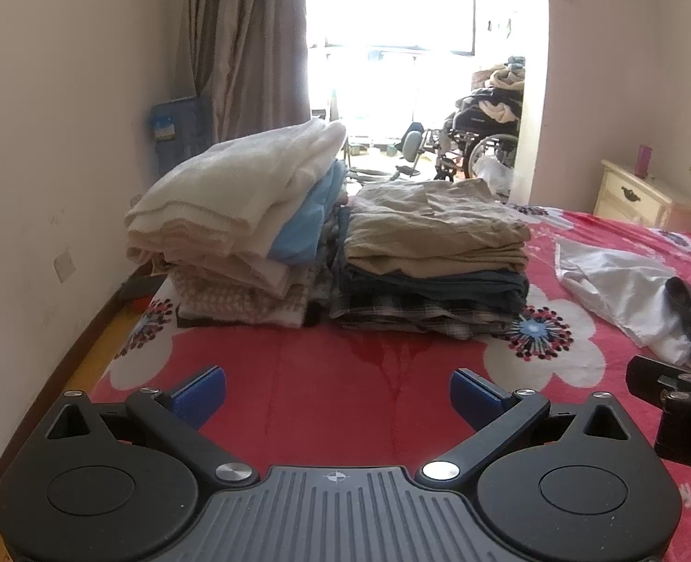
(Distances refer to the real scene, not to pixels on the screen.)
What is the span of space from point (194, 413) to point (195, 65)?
1755 mm

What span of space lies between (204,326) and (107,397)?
0.556ft

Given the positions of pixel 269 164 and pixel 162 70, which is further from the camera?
pixel 162 70

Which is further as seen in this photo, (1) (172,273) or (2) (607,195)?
(2) (607,195)

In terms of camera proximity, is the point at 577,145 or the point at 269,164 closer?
the point at 269,164

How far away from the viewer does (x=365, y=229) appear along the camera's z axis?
412 millimetres

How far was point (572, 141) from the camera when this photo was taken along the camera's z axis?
1.45 meters

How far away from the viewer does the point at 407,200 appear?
1.593ft

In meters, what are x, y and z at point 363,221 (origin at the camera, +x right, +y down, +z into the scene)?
(0.022, -0.072, 0.424)

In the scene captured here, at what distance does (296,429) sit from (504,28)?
3023mm

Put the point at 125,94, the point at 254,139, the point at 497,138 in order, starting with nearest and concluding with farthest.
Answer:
the point at 254,139 < the point at 125,94 < the point at 497,138

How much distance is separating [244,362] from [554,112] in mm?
1839

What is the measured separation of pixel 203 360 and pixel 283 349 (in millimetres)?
102

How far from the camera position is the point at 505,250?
1.333 feet

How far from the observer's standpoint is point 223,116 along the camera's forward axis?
146.0 centimetres

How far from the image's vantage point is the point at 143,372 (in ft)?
1.25

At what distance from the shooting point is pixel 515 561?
3.5cm

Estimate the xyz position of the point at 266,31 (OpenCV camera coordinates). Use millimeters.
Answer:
(-349, -1129, 1257)

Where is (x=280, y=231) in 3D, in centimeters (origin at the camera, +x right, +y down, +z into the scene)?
(-7.4, -5.7, 39.2)

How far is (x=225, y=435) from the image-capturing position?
0.32m

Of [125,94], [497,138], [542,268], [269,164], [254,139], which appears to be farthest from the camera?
[497,138]

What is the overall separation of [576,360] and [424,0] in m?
3.38

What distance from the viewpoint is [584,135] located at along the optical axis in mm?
1410
